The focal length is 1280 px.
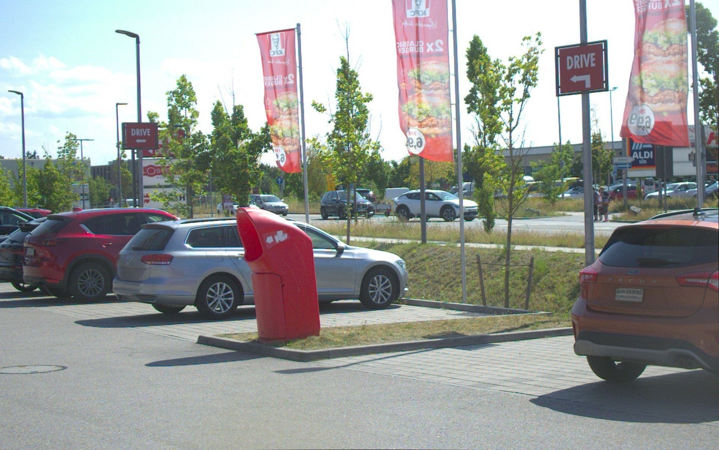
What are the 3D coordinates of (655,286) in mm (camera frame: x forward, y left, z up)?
(10041, -2338, -514)

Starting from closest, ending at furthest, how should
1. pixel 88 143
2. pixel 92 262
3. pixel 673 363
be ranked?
pixel 673 363 < pixel 92 262 < pixel 88 143

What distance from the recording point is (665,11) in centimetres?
2303

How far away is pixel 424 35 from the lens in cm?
2913

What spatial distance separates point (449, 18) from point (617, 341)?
765 inches

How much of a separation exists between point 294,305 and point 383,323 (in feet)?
12.5

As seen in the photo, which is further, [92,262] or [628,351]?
[92,262]

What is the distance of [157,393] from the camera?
436 inches

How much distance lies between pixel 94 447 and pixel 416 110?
21.3 m

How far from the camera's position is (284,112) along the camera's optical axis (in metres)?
36.1

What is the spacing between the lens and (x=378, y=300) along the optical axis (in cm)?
1990

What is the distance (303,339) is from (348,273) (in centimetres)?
544

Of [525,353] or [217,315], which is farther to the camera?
[217,315]

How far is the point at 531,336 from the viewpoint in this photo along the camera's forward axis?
14858 millimetres

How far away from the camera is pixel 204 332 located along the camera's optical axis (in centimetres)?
1688

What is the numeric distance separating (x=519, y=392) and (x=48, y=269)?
43.8 feet

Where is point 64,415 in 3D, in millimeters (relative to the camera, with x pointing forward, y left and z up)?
(9985, 2276, -1507)

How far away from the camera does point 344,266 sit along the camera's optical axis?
1953 centimetres

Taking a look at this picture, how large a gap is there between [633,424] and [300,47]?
27490mm

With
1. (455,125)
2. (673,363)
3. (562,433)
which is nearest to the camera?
(562,433)

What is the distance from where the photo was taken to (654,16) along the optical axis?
2331 centimetres

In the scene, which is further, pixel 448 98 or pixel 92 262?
pixel 448 98

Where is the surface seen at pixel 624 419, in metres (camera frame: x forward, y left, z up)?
(9.46, -1.97, -1.45)
